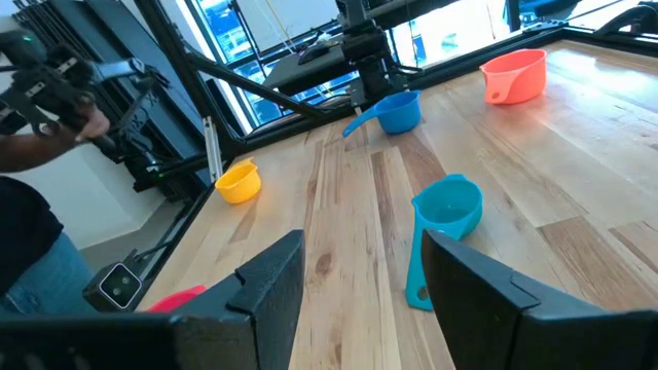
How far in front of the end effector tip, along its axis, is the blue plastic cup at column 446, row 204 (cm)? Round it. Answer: The blue plastic cup at column 446, row 204 is 20 centimeters ahead.
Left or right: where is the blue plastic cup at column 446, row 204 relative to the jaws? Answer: right
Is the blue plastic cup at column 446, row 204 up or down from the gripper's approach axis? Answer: Go down.
